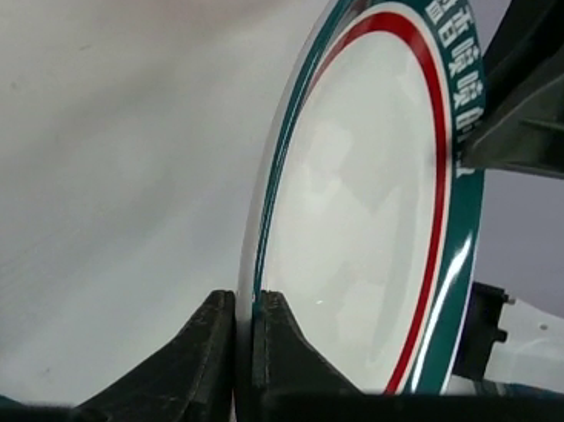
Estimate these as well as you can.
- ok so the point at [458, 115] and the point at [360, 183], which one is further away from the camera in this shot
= point at [458, 115]
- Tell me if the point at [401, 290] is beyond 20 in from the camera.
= no
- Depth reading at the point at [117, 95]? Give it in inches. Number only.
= 15.8
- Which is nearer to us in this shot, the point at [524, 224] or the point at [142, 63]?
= point at [142, 63]
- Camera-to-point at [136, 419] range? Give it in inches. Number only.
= 2.7
